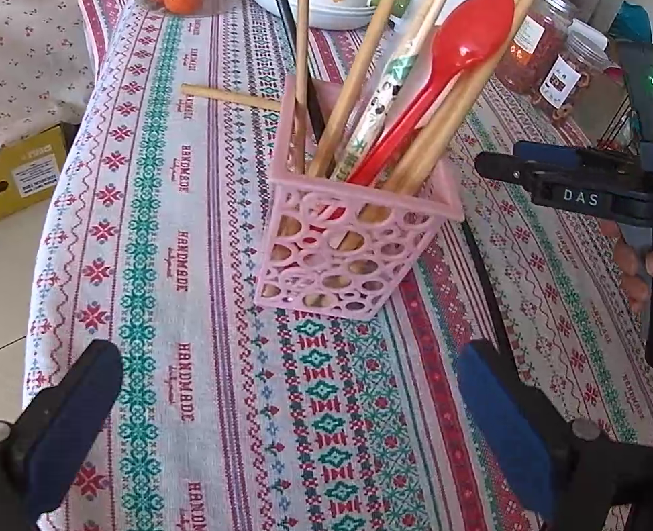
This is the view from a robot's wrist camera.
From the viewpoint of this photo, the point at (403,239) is 173 millimetres away.
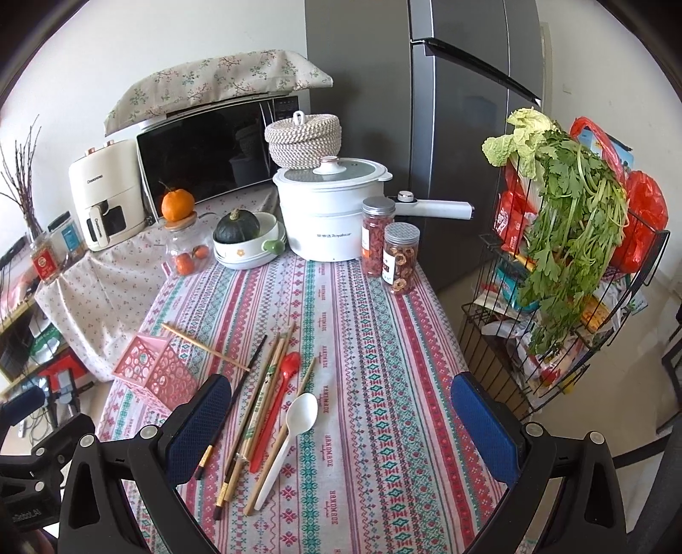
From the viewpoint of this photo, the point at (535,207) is 312 millimetres away.
